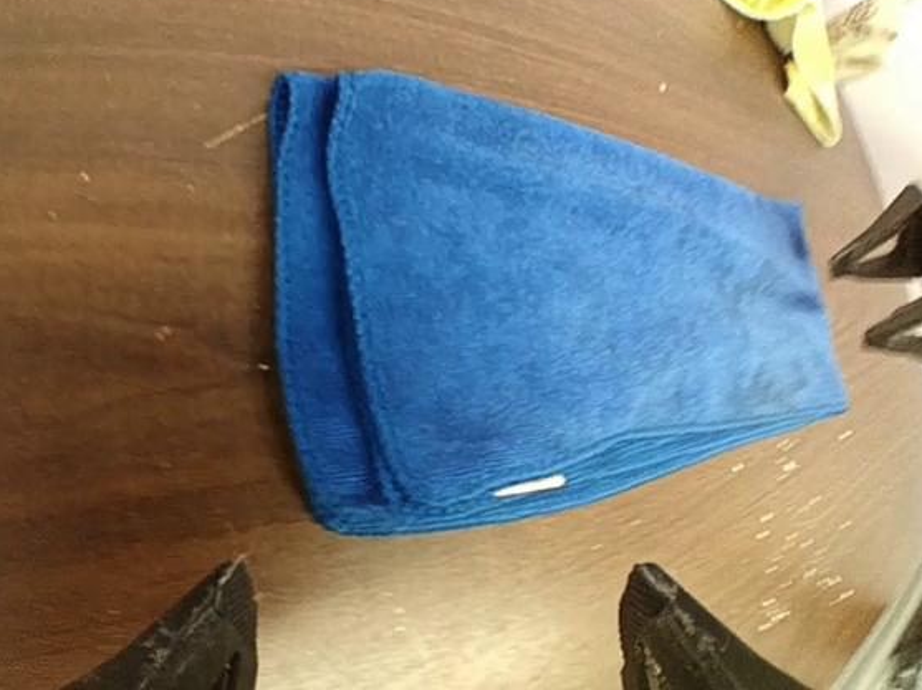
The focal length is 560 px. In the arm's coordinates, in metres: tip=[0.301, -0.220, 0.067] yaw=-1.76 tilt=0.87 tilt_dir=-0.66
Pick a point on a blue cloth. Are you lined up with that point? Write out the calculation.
Blue cloth: at (520, 297)
Going straight down, the gripper lands at: (339, 561)
Offset right in the picture ≈ 0.052 m
Offset up in the picture ≈ 0.082 m
Picture right, in the arm's axes = (cos(yaw), sin(yaw)) = (cos(-1.76), sin(-1.76)) = (-0.188, -0.982)
Picture up, in the arm's axes = (-sin(yaw), cos(yaw)) = (0.982, -0.188)
Move = offset right · picture right + offset up · picture up = 0.052 · (-0.188, -0.982) + 0.082 · (0.982, -0.188) = (0.071, -0.066) m
Goal = tip + move = (0.301, -0.220) + (0.071, -0.066) = (0.372, -0.286) m
Distance to move = √(0.071² + (-0.066)²) = 0.097 m
Lined up (within 0.02 m)? 0.097 ≥ 0.02, so no
